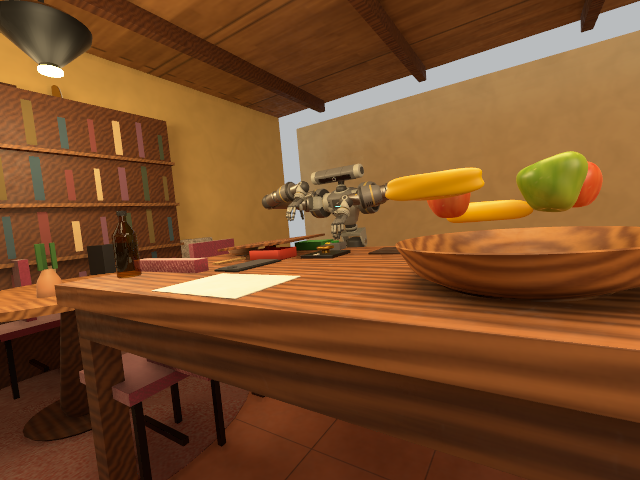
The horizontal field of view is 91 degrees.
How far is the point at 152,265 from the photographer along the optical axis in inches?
52.26

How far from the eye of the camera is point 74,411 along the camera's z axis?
71.91 inches

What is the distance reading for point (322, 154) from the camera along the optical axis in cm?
637.3

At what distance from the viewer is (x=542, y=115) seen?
4.392 meters

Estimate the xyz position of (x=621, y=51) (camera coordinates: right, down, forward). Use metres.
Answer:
(3.760, -2.351, 3.905)

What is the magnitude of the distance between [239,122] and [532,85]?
4.300m

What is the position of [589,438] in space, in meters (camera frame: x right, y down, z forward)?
(0.318, 0.234, 0.369)

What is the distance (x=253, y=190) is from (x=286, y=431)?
4043 millimetres

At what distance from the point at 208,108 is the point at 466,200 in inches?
180.52

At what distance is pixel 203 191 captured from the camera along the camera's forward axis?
430.4cm

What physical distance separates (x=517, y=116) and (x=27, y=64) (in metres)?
5.762

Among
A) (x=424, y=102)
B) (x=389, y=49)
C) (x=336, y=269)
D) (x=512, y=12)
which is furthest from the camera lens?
(x=424, y=102)

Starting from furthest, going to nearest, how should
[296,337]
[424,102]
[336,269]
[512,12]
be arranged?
[424,102] > [512,12] > [336,269] > [296,337]

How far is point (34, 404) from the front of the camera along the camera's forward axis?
206.3 centimetres

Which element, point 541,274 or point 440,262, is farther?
point 440,262

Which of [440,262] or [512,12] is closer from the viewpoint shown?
[440,262]

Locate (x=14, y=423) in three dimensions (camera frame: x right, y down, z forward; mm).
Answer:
(-1818, 1092, 1863)

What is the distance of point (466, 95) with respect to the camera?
487.2 cm

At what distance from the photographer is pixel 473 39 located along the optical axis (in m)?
3.588

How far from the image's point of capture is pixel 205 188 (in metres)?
4.333

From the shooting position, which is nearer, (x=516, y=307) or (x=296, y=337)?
(x=516, y=307)

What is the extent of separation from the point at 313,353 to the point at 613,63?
5.594 meters

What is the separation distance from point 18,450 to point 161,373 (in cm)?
108.6
